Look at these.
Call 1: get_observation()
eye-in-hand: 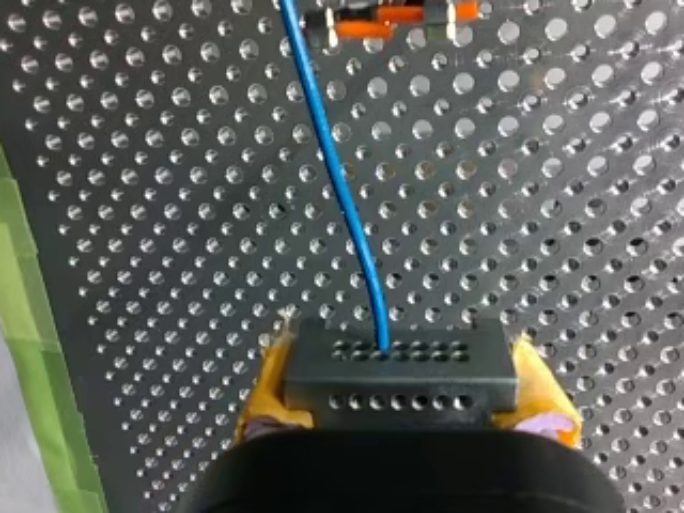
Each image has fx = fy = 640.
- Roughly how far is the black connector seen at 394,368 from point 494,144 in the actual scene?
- 20.4 cm
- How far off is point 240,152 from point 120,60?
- 7.2 cm
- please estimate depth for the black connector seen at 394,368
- 12.1 cm
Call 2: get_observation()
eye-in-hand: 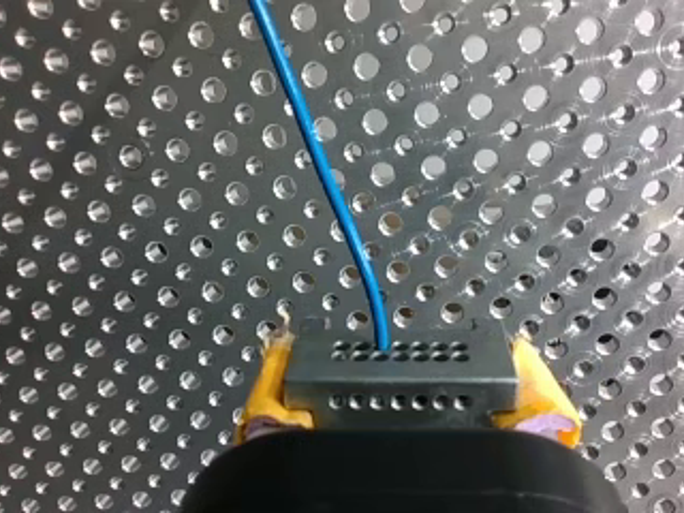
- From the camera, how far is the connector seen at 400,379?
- 11.9 cm
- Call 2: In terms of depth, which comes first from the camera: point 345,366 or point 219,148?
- point 345,366
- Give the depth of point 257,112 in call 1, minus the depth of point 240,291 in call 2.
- 4.6 cm
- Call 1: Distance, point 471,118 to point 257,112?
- 10.5 cm
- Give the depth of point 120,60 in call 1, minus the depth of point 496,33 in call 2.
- 10.1 cm
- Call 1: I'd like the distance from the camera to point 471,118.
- 29.6 cm
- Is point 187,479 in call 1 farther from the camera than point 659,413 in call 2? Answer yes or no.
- yes
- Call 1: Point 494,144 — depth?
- 30.0 cm
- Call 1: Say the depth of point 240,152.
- 33.4 cm
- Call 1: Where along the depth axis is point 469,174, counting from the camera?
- 31.0 cm
